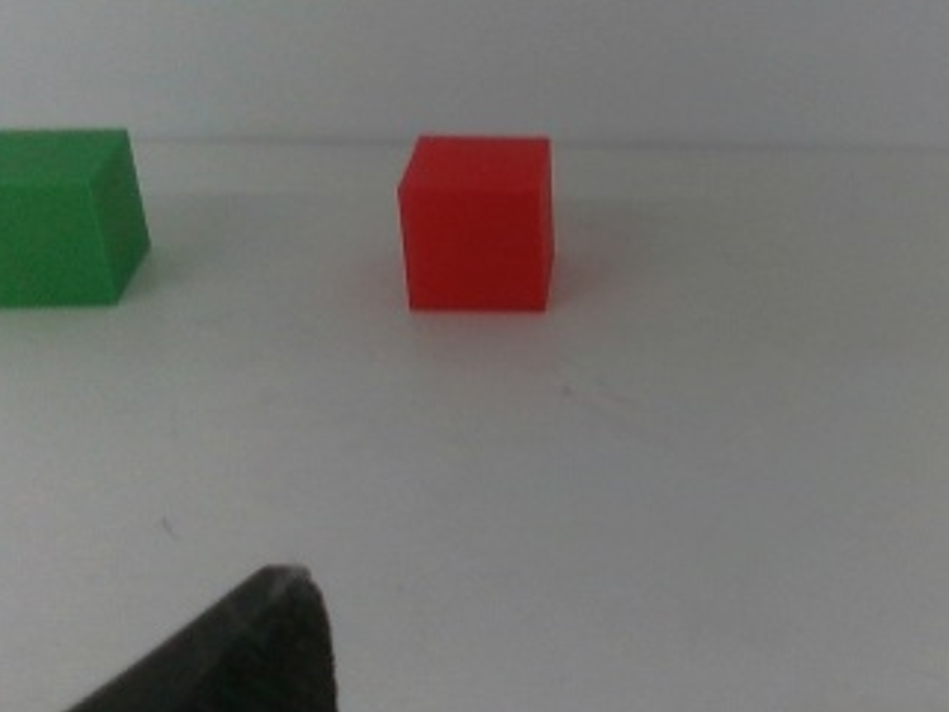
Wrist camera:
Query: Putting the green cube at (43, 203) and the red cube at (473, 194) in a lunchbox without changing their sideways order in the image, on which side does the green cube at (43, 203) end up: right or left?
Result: Left
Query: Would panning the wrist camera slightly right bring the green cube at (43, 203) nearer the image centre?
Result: No
